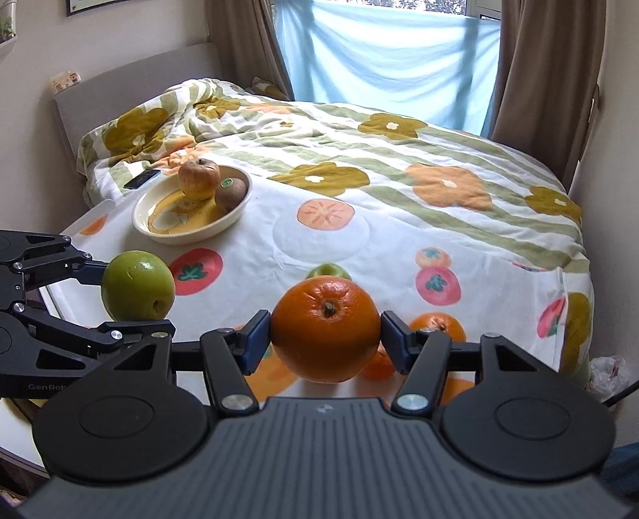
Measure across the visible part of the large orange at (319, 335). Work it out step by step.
Physical span ≈ 4.9 cm
Endpoints: (290, 370), (360, 288)
Span in the image = √((360 - 290)² + (370 - 288)²) = 108 px
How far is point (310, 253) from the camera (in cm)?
37.8
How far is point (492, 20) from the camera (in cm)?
96.7
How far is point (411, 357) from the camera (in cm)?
9.4
